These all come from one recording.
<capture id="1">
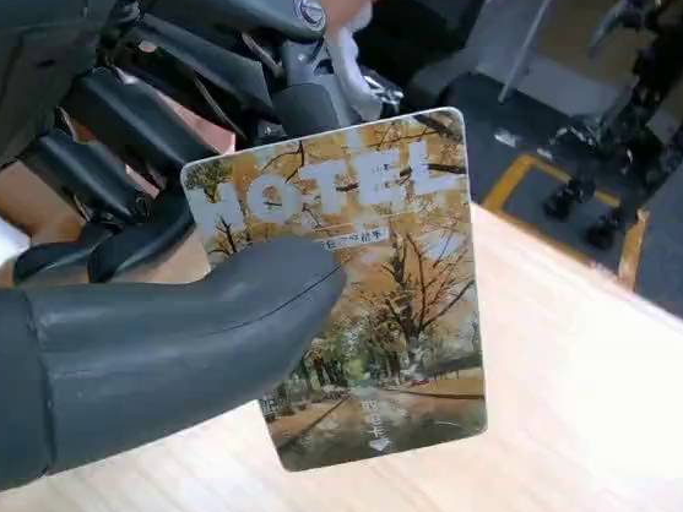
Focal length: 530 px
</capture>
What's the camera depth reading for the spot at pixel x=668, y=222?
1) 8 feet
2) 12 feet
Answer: 1)
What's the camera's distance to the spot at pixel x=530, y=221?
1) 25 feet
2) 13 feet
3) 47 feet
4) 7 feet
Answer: 4)
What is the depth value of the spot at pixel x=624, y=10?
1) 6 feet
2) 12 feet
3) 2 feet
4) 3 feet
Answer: 1)
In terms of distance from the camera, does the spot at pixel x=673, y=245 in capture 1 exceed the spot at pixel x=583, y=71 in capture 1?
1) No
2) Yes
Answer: 1)
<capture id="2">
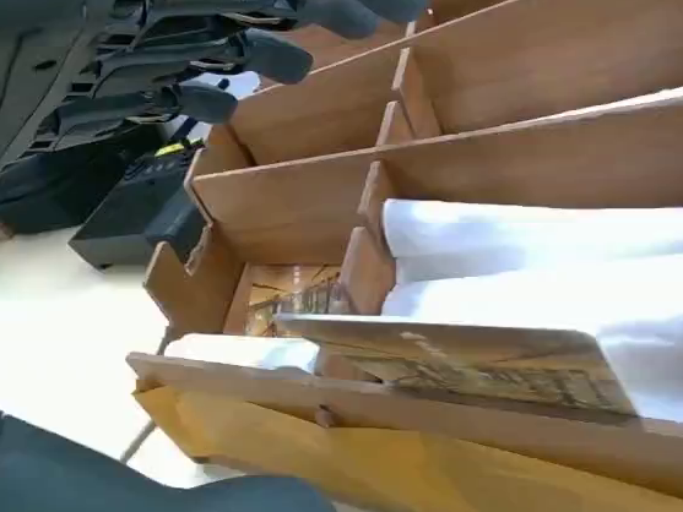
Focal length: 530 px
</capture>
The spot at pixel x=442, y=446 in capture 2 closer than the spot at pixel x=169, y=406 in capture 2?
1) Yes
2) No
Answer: 1)
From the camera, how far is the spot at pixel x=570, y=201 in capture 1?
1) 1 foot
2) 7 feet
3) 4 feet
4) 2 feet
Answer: 2)
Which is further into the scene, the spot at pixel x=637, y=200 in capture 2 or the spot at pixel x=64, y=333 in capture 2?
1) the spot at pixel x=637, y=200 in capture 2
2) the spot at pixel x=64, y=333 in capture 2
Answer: 2)
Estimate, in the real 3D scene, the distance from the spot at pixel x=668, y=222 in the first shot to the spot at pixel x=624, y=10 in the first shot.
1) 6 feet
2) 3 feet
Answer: 2)
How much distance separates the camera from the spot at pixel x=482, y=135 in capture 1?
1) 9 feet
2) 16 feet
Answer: 1)
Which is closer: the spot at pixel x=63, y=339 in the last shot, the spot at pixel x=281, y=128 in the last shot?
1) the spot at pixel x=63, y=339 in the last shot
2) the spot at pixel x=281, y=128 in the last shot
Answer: 2)
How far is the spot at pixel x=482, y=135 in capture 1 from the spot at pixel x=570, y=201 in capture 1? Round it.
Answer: 2 feet
